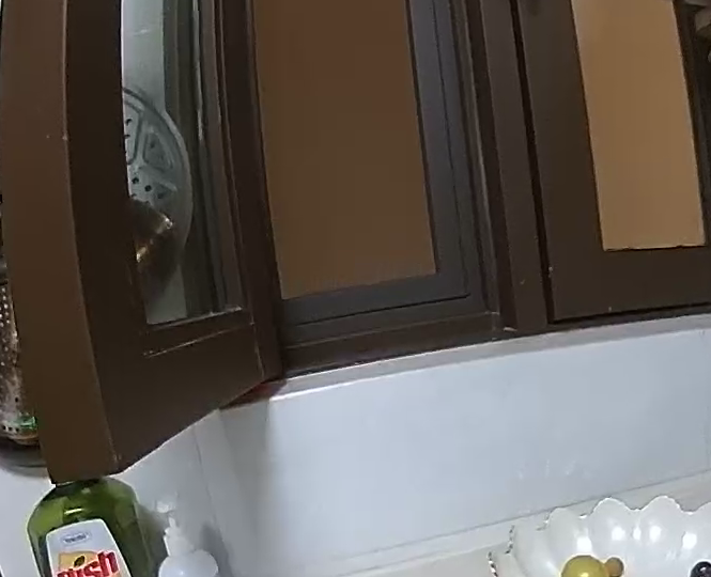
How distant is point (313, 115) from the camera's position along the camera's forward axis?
2.686 feet

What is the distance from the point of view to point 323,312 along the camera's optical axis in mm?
812

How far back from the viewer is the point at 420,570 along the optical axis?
0.656 meters

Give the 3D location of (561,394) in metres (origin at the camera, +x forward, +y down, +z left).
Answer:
(0.688, 0.114, -0.225)

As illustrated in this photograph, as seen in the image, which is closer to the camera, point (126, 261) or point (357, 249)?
point (126, 261)

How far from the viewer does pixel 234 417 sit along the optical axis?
651mm

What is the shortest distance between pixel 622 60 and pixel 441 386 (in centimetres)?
50.0

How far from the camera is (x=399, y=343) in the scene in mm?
785

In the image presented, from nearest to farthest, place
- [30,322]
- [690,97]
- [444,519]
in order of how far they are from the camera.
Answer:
[30,322] → [444,519] → [690,97]

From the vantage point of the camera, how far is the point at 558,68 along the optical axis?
0.755 meters

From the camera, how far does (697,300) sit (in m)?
0.778

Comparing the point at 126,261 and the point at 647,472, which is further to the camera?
the point at 647,472

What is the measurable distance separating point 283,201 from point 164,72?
0.249 metres

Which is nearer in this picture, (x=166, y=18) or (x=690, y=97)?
(x=166, y=18)

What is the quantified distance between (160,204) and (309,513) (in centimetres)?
34.8

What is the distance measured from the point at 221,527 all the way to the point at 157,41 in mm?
502

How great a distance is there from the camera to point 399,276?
0.827 metres

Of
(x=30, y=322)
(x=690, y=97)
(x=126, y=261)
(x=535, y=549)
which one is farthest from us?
(x=690, y=97)

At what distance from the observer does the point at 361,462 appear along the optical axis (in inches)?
26.13

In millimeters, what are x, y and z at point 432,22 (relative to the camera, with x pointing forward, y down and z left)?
(826, -358, -80)

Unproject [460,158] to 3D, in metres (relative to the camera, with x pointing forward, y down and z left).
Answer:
(0.827, -0.168, -0.125)

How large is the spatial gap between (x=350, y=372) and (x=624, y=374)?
0.308 meters

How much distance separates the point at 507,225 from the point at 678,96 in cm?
32.7
